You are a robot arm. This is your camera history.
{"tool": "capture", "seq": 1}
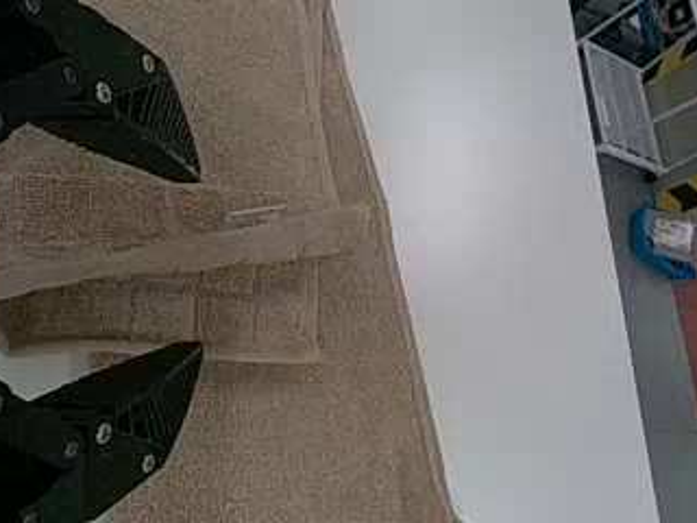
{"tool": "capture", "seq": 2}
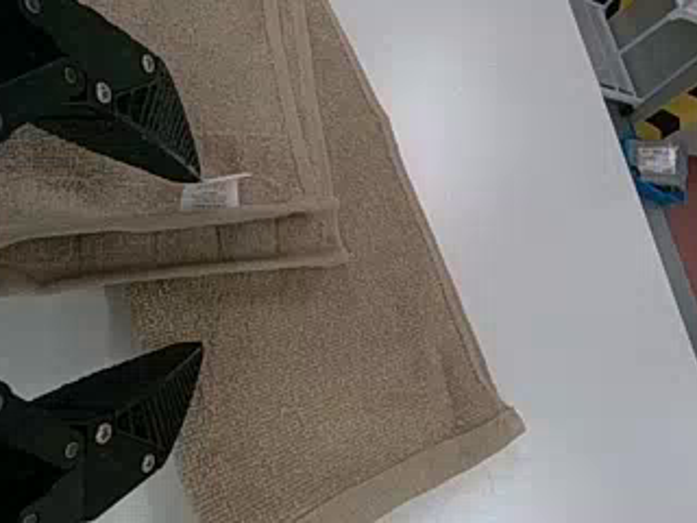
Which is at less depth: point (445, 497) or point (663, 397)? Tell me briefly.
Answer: Point (445, 497).
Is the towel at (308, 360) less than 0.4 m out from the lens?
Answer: Yes
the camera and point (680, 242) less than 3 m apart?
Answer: Yes
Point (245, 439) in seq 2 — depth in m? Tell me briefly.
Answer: It's roughly 0.210 m from the lens.
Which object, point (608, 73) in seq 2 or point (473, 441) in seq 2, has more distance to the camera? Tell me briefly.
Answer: Probably point (608, 73) in seq 2.
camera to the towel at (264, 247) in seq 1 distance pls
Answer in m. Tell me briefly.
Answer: Looks like 0.250 m.
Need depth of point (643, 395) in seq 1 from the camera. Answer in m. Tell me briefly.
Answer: Depth: 1.586 m.
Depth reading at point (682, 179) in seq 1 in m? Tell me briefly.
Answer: Around 1.886 m.
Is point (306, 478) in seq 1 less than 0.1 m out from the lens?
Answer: No
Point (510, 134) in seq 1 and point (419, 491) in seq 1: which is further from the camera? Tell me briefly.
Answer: point (510, 134) in seq 1
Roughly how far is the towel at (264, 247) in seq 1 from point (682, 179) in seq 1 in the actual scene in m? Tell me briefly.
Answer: About 2.204 m.
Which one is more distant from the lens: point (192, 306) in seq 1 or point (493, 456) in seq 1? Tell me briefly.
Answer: It's point (493, 456) in seq 1.
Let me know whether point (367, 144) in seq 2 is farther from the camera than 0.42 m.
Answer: No
